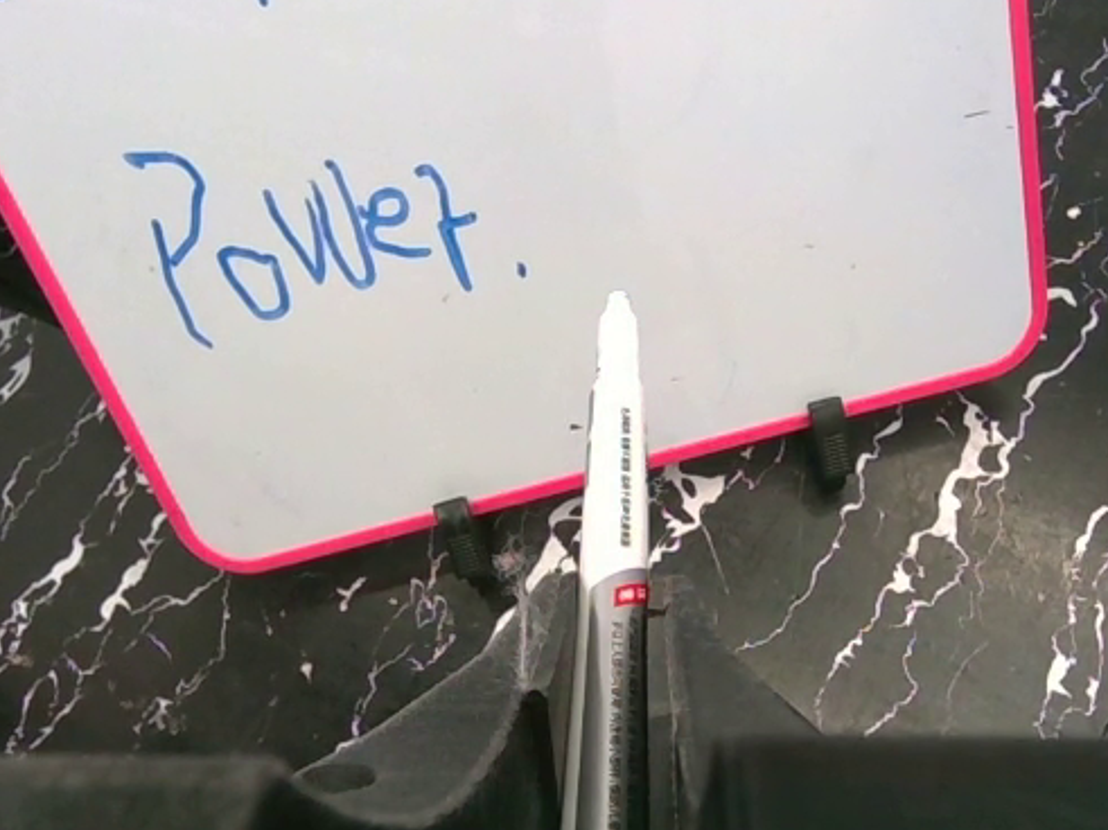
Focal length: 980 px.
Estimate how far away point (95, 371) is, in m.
0.350
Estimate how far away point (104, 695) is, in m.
0.398
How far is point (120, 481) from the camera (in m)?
0.444
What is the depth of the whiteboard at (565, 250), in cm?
34.3
